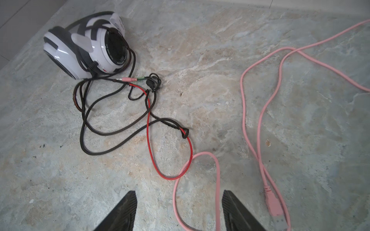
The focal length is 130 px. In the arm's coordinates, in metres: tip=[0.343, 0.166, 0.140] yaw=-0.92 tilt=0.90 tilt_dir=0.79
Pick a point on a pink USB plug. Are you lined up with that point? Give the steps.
Pink USB plug: pixel (273, 204)
Going straight down, the gripper lands at: (190, 192)
Gap right in the image ≈ 0.117 m
Gap up in the image ≈ -0.015 m
Image right, in the arm's axes = (cos(yaw), sin(yaw)) = (cos(-0.92), sin(-0.92)) = (0.606, -0.796)
Image up, in the arm's axes = (-sin(yaw), cos(yaw)) = (0.796, 0.606)
Move = gap right × image right + gap up × image up = 0.117 × (0.606, -0.796) + (-0.015) × (0.796, 0.606) = (0.059, -0.102) m
Goal = tip + move = (0.343, 0.166) + (0.059, -0.102) = (0.402, 0.064) m
Length of the move = √(0.059² + (-0.102)²) = 0.118 m
Lined up (within 0.02 m)? 0.118 ≥ 0.02, so no
